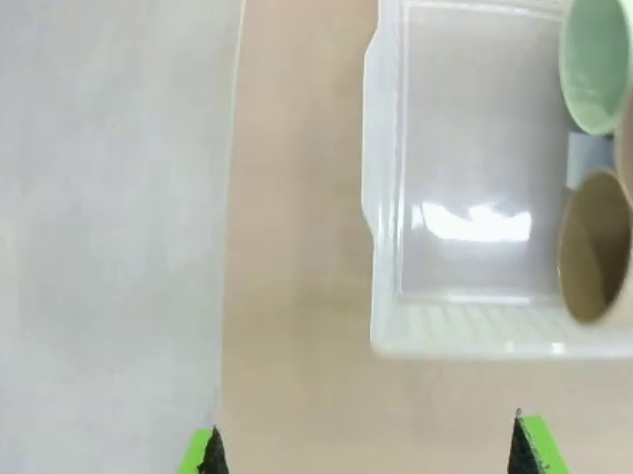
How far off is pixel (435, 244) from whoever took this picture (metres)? 0.309 m.
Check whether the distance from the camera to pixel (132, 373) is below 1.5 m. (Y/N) Y.
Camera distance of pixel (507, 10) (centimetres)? 29.1 cm.
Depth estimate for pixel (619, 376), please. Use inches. 11.8 in.
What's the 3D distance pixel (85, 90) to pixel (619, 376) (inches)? 30.5 in.
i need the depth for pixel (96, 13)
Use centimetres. 70.9 cm.
